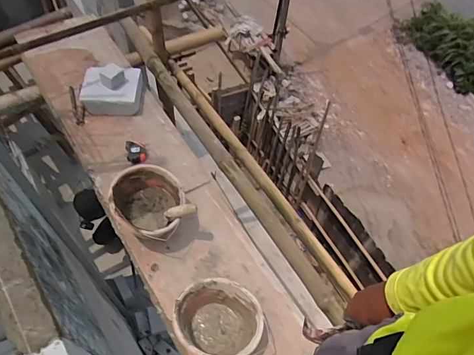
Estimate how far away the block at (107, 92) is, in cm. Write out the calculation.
Endpoints: (79, 89), (143, 89)
Physical span ≈ 26.6 cm
Apparent span = 143 − 79 = 64 px
Focal length ≈ 380 px
Distance = focal length × physical span ÷ apparent span = 380 × 26.6 ÷ 64 = 157.9 cm
